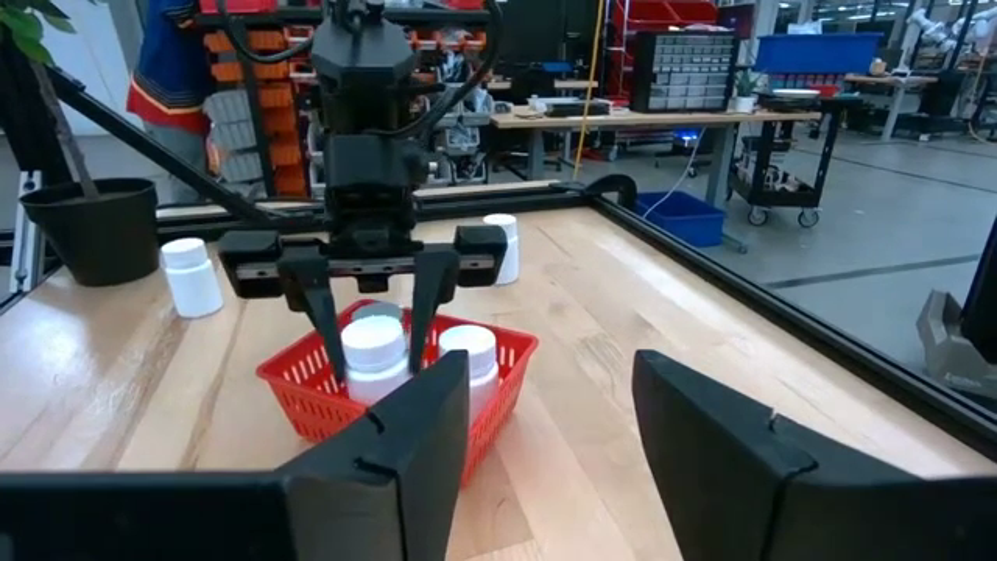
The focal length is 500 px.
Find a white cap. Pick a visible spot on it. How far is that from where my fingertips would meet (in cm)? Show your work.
Where the fingertips would meet: at (548, 368), depth: about 10.9 cm
White cap: at (376, 334), depth: about 30.7 cm
Ahead = object depth - fingertip depth = 30.7 - 10.9 = 19.8 cm
Right of the fingertips: about -8.6 cm
Down from the fingertips: about 1.3 cm
Total distance = sqrt(ahead^2 + right^2 + down^2) = sqrt(19.8^2 + (-8.6)^2 + 1.3^2) = 21.6 cm
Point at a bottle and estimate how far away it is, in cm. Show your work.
Location: (192, 279)
Edges: (180, 239), (202, 315)
Apparent size = sqrt((202 - 180)^2 + (315 - 239)^2) = 79 px
Real size: about 7.5 cm
Depth = focal length * real size / apparent size = 500 * 7.5 / 79 = 47.5 cm
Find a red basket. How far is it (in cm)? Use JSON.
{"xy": [320, 407], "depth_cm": 29.7}
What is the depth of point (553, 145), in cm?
326.5
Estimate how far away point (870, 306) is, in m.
2.23
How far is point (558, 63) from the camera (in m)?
3.47
